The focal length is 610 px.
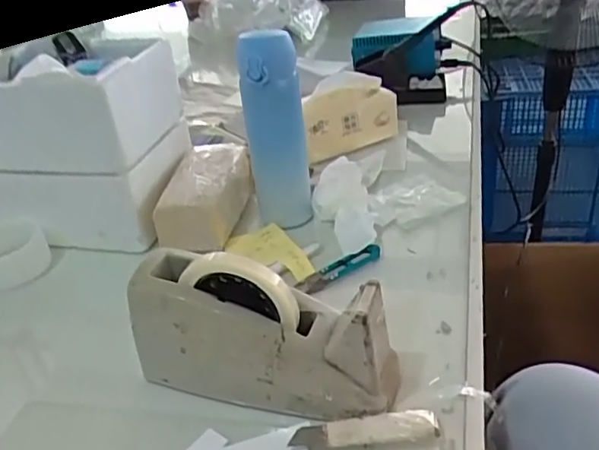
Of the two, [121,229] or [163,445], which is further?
[121,229]

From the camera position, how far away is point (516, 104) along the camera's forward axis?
1648mm

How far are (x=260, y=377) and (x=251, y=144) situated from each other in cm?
31.6

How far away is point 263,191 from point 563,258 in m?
0.588

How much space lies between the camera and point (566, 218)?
71.30 inches

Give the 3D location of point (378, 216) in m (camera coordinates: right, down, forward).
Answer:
(0.090, -0.010, 0.697)

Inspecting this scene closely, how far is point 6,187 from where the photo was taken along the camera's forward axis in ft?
2.256

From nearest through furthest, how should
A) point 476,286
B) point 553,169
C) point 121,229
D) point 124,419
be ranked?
point 124,419 → point 476,286 → point 121,229 → point 553,169

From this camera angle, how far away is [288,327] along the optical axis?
1.544 ft

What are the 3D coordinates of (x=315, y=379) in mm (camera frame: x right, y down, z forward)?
(12, 119, 467)

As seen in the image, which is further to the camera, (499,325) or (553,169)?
(553,169)

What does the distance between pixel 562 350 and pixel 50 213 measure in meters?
0.983

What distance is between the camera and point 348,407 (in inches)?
18.48

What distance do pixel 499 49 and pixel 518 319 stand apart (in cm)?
84.7

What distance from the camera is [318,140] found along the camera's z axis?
2.724 feet

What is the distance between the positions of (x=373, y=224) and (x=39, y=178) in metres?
0.375

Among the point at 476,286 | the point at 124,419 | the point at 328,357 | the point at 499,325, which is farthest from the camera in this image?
the point at 499,325

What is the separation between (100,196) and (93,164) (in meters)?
0.036

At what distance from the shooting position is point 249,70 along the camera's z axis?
0.615m

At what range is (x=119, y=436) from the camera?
1.617 ft

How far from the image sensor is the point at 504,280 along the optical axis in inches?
41.81

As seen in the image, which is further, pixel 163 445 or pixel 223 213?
pixel 223 213

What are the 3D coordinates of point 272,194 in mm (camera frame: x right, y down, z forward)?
(-33, -37, 740)
